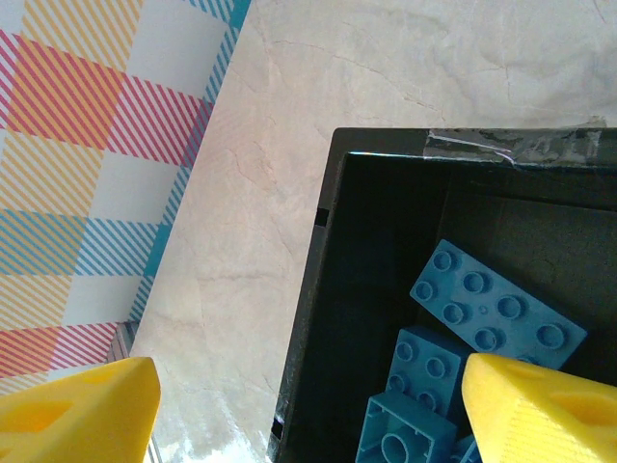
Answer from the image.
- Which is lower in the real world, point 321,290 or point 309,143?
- Point 309,143
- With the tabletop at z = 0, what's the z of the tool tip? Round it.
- 12 cm
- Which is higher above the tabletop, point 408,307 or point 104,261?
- Point 104,261
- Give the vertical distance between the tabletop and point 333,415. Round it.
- 5 cm
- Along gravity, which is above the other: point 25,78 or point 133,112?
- Point 25,78
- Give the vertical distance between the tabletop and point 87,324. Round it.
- 4 cm
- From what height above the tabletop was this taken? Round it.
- 18 cm
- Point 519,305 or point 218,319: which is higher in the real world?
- Point 519,305
